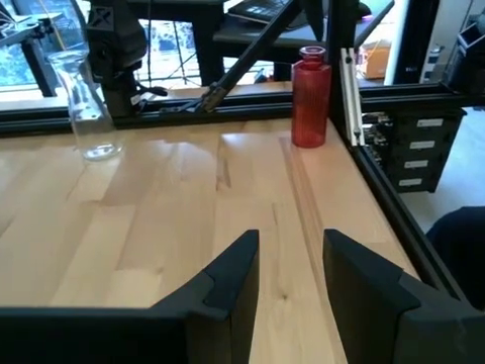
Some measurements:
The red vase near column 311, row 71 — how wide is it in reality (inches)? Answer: 1.9 in
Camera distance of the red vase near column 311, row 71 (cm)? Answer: 43.4 cm
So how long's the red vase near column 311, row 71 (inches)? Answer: 5.4 in
